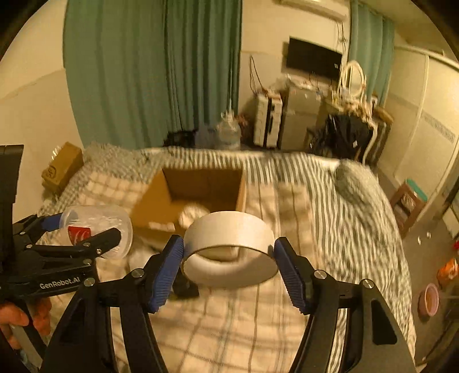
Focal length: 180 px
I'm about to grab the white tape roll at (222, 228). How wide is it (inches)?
Around 2.2in across.
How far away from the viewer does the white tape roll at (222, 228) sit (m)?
Its depth is about 0.105m.
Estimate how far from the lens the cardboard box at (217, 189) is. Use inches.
17.7in from the camera.
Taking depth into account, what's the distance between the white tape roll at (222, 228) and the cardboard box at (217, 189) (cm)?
roughly 34.5cm
